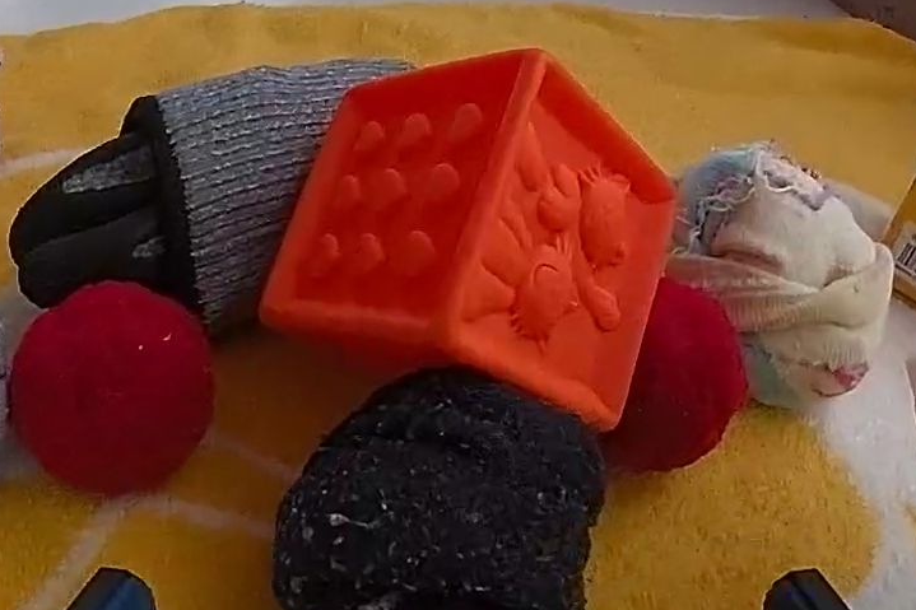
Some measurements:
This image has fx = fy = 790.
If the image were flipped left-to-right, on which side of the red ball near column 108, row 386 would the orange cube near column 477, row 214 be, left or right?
Left
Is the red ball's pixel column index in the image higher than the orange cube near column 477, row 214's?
No
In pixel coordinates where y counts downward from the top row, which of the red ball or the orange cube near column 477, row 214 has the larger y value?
The red ball
